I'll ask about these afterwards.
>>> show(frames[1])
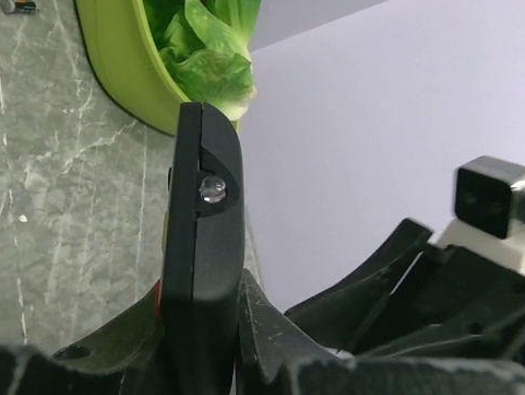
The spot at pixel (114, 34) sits 15.7 inches from the camera.
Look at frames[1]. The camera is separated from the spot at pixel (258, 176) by 35.7 inches.
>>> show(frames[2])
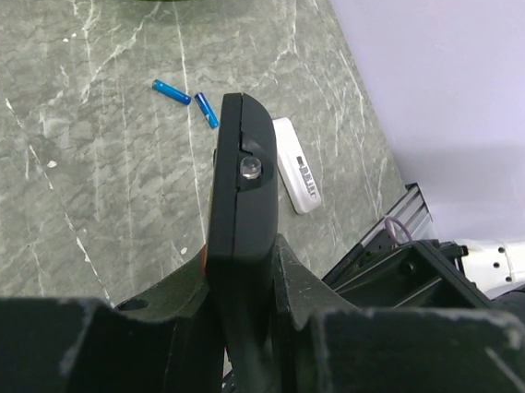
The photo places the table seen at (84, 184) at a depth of 12.5 inches.
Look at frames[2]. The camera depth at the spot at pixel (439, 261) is 6.9 inches.
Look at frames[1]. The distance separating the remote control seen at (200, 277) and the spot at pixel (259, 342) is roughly 0.9 inches.
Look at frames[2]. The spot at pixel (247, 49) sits 19.7 inches from the camera.
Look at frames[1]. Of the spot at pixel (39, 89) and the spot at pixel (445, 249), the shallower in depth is the spot at pixel (445, 249).
